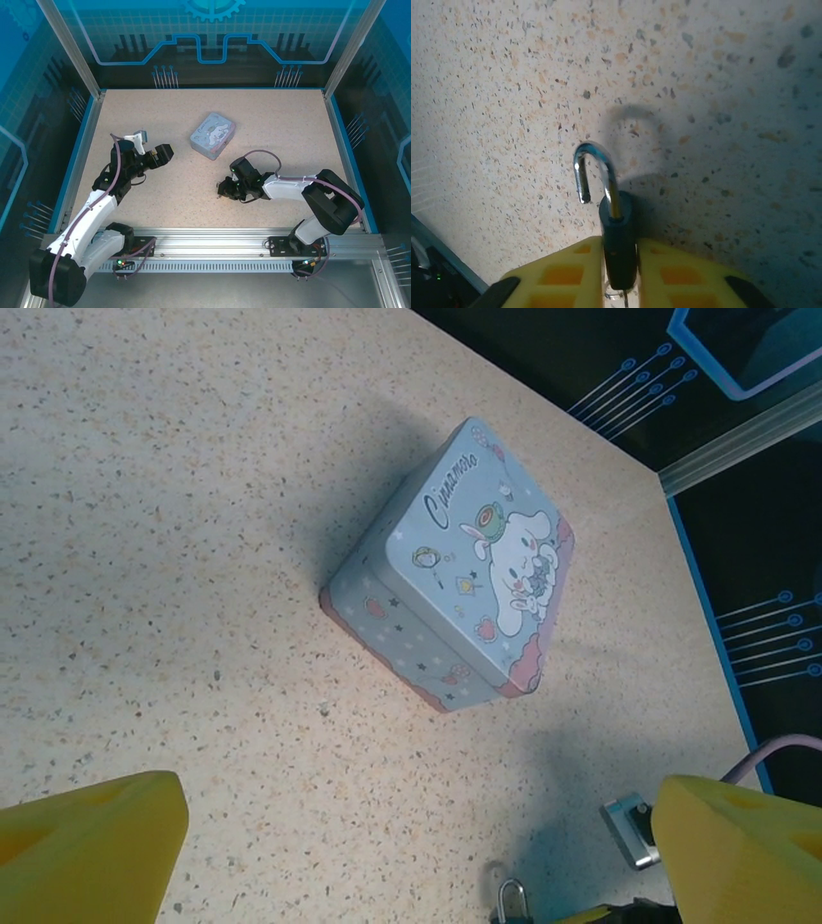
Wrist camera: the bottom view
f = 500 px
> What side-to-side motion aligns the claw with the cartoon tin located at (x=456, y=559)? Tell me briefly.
Roughly 2.2 centimetres right for the cartoon tin located at (x=456, y=559).
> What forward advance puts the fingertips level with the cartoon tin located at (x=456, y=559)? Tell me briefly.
Estimated 21.1 centimetres.
